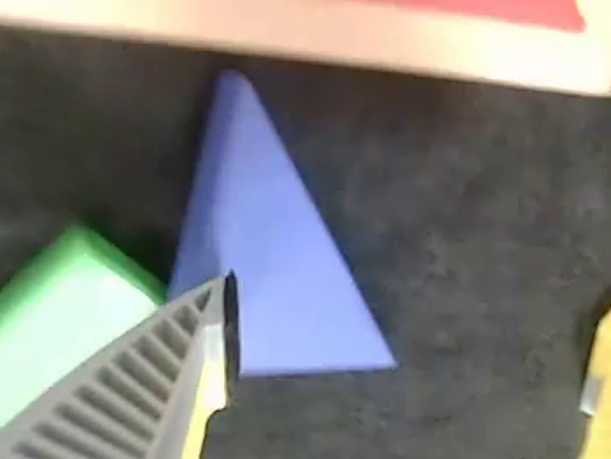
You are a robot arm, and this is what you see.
the blue triangle seen at (268, 253) range from camera: 131 millimetres
the surface at (263, 333) range from camera: 138 millimetres
the surface at (468, 268) range from camera: 154 millimetres
the surface at (466, 235) range from camera: 150 millimetres
the surface at (35, 153) range from camera: 119 millimetres
the surface at (116, 116) range from camera: 120 millimetres
